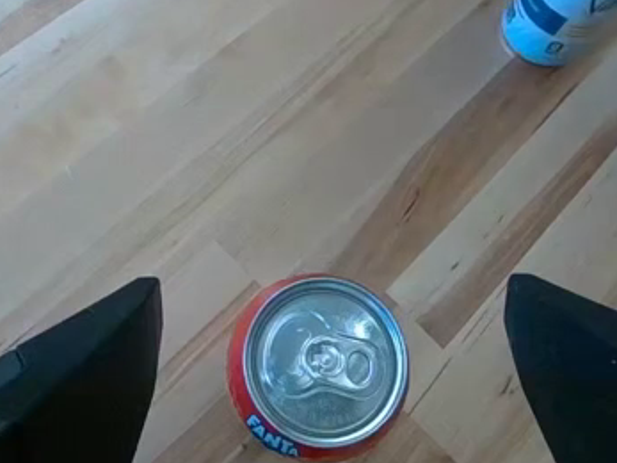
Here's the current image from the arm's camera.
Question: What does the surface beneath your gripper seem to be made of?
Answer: Light-colored wood

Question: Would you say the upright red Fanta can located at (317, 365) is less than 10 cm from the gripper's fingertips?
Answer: yep

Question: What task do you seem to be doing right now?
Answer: Reaching to grasp a can

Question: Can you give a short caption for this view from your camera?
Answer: Gripper above a Fanta can on a table

